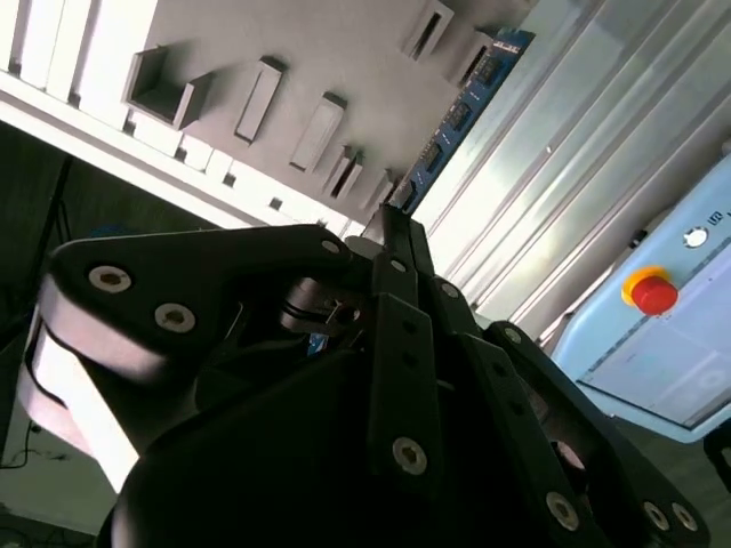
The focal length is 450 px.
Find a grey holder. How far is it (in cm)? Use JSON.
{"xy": [176, 105], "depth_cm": 30.4}
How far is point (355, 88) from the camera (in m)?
0.31
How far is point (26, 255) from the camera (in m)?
1.30
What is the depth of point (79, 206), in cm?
124.7
